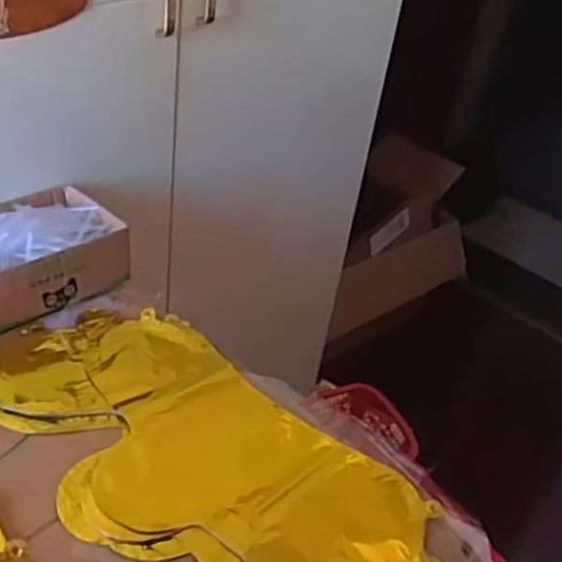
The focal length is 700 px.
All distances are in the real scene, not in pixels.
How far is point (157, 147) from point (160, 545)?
22.25 inches

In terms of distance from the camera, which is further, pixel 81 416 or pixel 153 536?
pixel 81 416

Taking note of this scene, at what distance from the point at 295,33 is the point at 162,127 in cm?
56.6

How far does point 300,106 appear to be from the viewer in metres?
1.440

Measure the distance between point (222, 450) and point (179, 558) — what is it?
107mm

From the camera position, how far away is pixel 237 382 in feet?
2.180

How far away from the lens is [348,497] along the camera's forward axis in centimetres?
57.7

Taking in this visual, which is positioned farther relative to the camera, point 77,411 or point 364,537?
point 77,411

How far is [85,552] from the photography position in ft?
1.658

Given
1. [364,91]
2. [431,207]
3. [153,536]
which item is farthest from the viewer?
[431,207]

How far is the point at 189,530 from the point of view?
534 mm

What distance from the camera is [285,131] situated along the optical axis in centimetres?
147.6

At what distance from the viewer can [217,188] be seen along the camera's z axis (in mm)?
1595

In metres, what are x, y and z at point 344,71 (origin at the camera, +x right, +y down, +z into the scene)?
(0.115, -0.388, 1.354)

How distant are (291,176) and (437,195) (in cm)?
58.2

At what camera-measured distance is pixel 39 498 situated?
53.7cm

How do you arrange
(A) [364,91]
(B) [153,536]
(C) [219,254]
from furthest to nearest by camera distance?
(C) [219,254] → (A) [364,91] → (B) [153,536]

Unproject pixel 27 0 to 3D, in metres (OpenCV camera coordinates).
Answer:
(-0.253, -0.277, 0.694)

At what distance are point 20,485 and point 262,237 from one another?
1092 millimetres

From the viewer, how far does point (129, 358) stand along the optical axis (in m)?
0.686

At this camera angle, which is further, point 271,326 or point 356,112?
point 271,326

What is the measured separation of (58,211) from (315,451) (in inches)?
15.26

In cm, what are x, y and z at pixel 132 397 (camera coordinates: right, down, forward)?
(-13.9, 10.9, 63.8)
